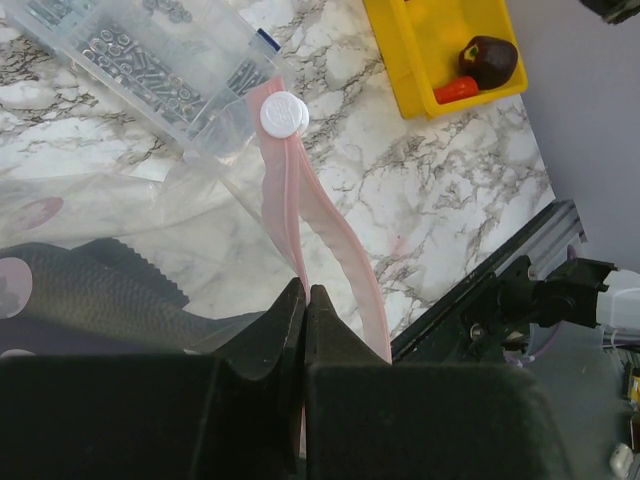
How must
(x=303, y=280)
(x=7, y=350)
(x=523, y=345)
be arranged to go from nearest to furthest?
1. (x=303, y=280)
2. (x=7, y=350)
3. (x=523, y=345)

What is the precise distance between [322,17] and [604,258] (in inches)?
27.43

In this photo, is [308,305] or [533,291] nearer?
[308,305]

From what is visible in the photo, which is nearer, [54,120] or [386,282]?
[54,120]

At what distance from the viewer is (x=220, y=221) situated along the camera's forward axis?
0.376 m

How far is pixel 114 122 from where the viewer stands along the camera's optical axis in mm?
331

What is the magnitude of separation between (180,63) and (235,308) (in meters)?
0.236

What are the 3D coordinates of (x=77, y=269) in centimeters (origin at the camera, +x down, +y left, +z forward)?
(1.9, 19.0, 30.0)

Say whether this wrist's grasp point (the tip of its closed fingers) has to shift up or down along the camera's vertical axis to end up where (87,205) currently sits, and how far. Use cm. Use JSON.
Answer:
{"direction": "up", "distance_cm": 5.1}

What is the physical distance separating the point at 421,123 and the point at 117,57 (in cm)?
38.3

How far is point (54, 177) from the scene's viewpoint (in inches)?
11.96

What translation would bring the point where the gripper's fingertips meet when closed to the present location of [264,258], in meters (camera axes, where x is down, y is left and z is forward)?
(-0.005, 0.052, 0.247)

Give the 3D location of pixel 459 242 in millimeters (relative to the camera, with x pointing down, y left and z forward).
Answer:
(-3, -199, 570)

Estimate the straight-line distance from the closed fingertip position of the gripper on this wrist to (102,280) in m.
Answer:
0.232

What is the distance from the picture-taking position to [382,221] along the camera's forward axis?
490 millimetres

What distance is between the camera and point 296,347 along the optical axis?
8.7cm

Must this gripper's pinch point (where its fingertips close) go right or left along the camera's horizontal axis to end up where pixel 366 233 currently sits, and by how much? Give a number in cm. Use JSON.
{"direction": "right", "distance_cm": 5.9}

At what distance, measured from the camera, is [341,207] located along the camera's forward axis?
17.98 inches

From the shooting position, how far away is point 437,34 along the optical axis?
58.5 cm

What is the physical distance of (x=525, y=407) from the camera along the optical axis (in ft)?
0.104

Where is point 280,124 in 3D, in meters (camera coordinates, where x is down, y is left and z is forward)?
(-0.042, 0.015, 0.137)

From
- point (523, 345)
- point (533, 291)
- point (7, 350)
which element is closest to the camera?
point (7, 350)

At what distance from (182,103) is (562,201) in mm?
722

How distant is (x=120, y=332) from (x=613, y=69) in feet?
2.583

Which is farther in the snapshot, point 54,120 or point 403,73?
point 403,73

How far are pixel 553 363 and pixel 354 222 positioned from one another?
480mm

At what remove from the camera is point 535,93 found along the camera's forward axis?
0.721m
